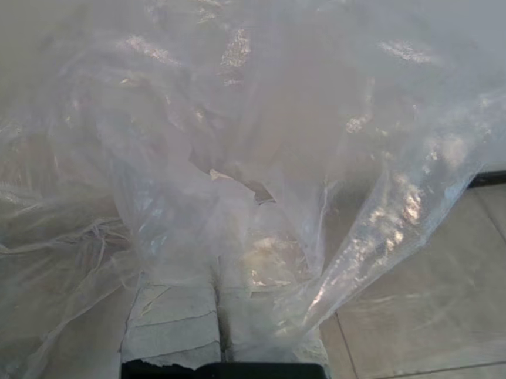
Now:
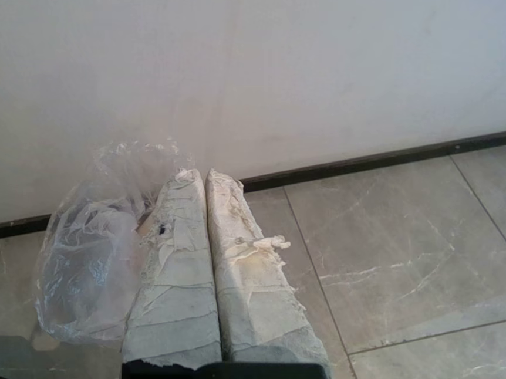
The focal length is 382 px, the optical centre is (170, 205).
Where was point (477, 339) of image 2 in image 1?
[494, 377]
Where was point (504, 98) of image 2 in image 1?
out of view
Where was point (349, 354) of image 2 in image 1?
out of view
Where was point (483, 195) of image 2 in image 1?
out of view
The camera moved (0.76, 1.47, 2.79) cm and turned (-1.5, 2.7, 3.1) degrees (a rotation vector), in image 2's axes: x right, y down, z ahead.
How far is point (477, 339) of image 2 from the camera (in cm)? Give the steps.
In image 1: (494, 377)
Lens distortion: small
Corrected for the turn = (494, 377) rotated by (1.5, -2.7, -3.1) degrees = (469, 343)
Shift in x = 469 - 477 = -8 px, too small to triangulate
Depth ≈ 65.4 cm
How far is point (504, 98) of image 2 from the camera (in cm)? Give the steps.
In image 1: out of view, so can't triangulate
Depth ≈ 74.1 cm
